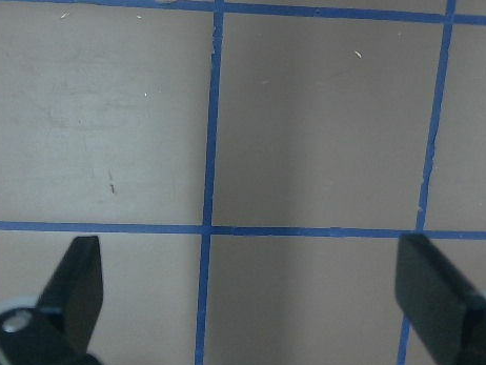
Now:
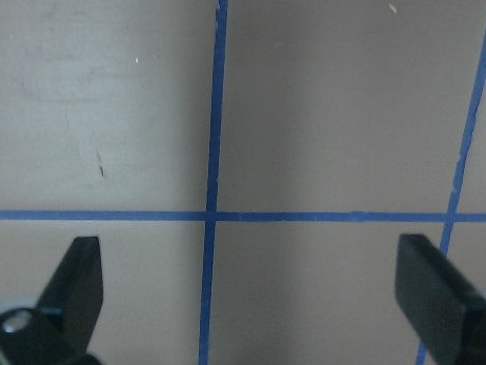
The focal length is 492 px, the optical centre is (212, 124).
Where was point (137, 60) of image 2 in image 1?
[145, 95]
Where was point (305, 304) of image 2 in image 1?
[290, 314]
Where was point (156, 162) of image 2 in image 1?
[159, 182]
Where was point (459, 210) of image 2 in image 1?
[426, 228]
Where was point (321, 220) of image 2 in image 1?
[302, 236]
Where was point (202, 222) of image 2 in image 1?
[199, 235]
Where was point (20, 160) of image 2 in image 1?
[44, 178]
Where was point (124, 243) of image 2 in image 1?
[130, 254]
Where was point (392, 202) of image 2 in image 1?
[365, 220]
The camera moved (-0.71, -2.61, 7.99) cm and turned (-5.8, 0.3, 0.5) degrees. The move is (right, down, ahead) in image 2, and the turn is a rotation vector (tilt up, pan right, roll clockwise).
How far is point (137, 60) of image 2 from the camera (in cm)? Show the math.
Match in image 1: (145, 95)
Lens distortion: small
Without the rotation = (145, 95) rotated by (5.8, -0.3, -0.5) degrees = (141, 45)
Parallax in y = 45 - 60 = -15 px
Pixels from centre = 45 - 124 = -79 px
Depth = (focal length × move down - pixels from centre × move ahead) / parallax = (492 × (-2.61) - (-79) × 7.99) / (-15) = (-1284.12 - (-631.21)) / (-15) = -652.91 / (-15) = 43.5 cm
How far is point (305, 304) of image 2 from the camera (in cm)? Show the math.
Match in image 1: (290, 314)
Lens distortion: small
Without the rotation = (290, 314) rotated by (5.8, -0.3, -0.5) degrees = (286, 258)
Parallax in y = 258 - 304 = -46 px
Pixels from centre = 258 - 124 = 134 px
Depth = (focal length × move down - pixels from centre × move ahead) / parallax = (492 × (-2.61) - 134 × 7.99) / (-46) = (-1284.12 - 1070.66) / (-46) = -2354.78 / (-46) = 51.2 cm
